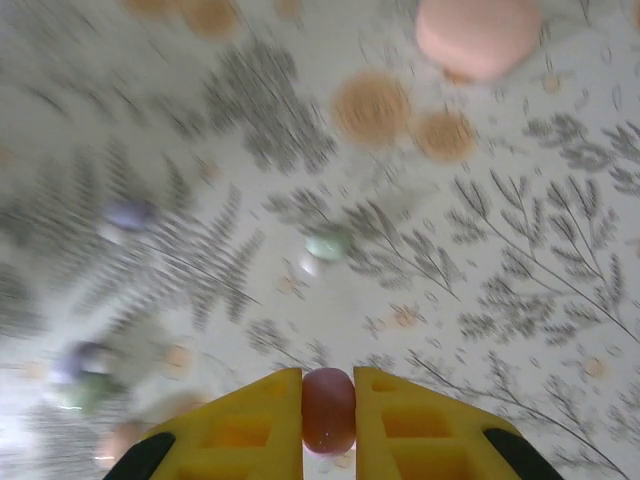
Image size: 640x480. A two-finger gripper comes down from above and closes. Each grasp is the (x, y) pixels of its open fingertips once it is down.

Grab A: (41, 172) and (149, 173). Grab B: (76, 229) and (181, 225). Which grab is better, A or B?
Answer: B

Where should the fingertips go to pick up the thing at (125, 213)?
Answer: [[93, 229], [162, 216]]

